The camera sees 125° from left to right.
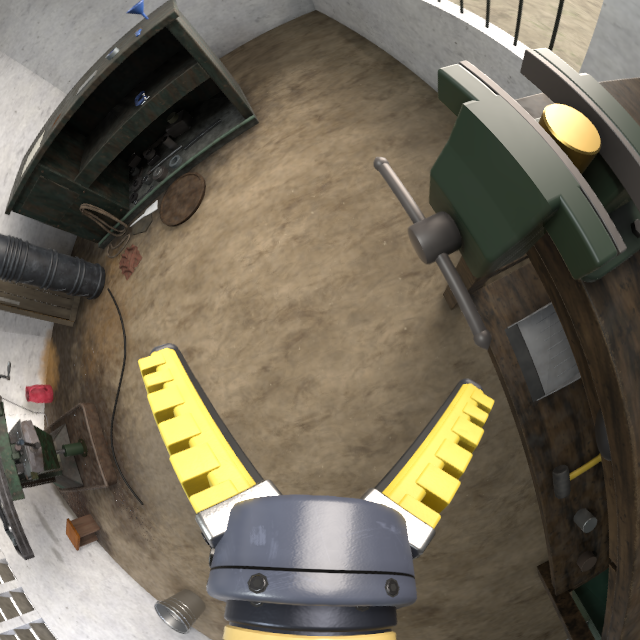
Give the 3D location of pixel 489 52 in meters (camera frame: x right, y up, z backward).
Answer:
(0.615, 0.970, -0.614)

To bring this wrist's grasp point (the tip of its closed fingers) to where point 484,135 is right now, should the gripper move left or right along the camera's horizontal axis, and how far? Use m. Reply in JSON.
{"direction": "right", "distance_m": 0.084}

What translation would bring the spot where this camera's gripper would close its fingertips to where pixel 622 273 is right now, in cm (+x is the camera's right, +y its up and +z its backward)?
(28.7, 7.1, -4.9)

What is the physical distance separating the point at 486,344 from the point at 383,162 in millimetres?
152

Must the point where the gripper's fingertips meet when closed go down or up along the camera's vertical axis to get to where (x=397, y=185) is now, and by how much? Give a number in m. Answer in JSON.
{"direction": "up", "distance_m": 0.125}

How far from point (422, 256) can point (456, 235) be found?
0.028 metres

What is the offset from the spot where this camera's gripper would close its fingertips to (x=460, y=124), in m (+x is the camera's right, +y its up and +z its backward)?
(0.078, 0.134, -0.004)

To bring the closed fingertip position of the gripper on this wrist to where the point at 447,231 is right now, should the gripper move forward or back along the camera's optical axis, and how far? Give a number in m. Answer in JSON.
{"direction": "forward", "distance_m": 0.052}

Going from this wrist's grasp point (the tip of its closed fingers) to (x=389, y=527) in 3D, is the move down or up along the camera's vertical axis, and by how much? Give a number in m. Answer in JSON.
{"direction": "down", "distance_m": 0.018}

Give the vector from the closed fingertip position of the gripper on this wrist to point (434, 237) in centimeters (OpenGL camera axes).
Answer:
(7.3, 8.0, -5.4)

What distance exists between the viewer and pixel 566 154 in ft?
0.332

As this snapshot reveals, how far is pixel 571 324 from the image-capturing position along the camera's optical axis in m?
0.296

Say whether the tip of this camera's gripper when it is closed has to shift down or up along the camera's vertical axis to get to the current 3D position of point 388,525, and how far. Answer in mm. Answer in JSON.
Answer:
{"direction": "down", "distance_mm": 17}

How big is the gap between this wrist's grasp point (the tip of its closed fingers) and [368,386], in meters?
1.015

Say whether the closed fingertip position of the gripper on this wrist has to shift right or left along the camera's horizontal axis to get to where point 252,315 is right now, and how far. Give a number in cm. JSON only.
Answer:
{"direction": "left", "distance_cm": 30.0}

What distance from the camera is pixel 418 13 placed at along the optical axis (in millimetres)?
744

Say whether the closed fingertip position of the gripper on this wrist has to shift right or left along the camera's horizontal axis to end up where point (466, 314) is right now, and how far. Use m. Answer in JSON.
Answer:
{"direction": "right", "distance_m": 0.094}

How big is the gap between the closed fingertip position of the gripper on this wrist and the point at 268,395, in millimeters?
1151

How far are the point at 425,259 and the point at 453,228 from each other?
28 millimetres

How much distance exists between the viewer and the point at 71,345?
180.3cm
